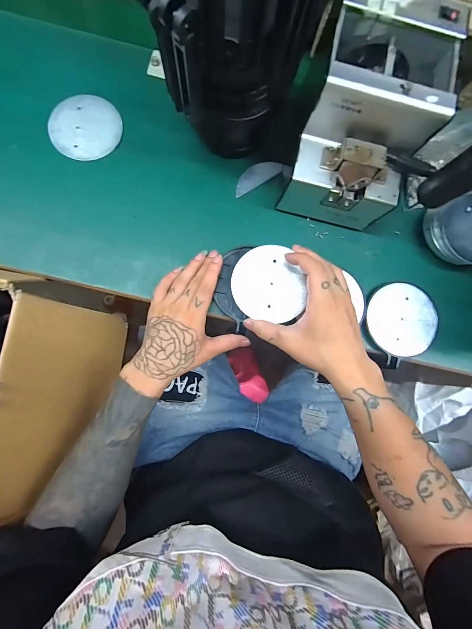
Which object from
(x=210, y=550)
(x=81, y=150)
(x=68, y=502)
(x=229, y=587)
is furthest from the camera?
(x=81, y=150)

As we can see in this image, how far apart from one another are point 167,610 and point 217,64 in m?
0.418

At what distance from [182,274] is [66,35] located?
1.269 ft

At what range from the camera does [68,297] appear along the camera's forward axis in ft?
3.464

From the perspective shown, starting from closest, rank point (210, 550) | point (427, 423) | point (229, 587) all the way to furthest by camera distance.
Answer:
point (229, 587) → point (210, 550) → point (427, 423)

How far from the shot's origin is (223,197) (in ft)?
1.275

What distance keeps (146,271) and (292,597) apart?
35.2 centimetres

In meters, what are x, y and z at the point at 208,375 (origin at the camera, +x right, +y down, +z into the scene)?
(-0.052, 0.109, 0.529)

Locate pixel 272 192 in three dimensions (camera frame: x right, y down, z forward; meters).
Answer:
(0.048, -0.165, 0.387)

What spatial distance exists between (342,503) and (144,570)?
292 millimetres

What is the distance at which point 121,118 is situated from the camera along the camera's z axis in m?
0.379

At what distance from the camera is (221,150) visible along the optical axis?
38.3 cm

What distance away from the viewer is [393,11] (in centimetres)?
26.5

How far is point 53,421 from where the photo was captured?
1.121 feet

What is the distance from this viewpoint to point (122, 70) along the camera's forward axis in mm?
391

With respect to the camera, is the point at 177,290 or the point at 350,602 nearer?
the point at 350,602

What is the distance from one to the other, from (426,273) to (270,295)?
23.6 centimetres

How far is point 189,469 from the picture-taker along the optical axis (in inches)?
16.21

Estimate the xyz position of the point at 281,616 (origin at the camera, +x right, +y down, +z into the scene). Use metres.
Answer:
(0.034, 0.232, 0.232)

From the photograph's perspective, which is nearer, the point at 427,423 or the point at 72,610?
the point at 72,610

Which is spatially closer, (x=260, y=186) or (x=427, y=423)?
(x=260, y=186)

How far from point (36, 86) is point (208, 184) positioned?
0.874 feet

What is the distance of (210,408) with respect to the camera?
496 millimetres
